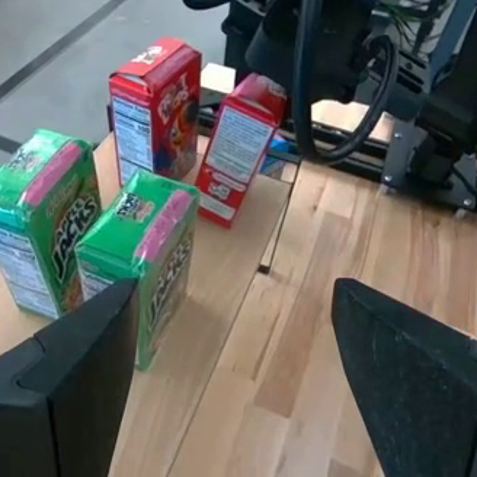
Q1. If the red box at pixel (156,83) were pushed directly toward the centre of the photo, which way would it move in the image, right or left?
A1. right

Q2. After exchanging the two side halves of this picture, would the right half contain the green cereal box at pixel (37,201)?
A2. yes

